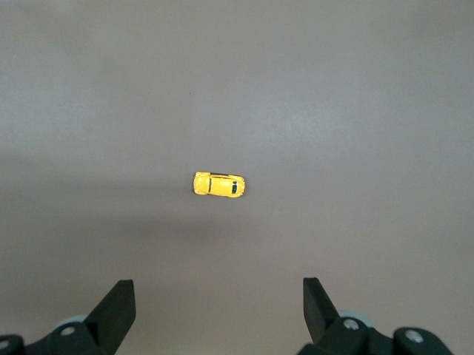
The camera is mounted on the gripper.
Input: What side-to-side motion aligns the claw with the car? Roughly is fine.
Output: 3cm to the left
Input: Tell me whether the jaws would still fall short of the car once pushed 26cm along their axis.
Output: Yes
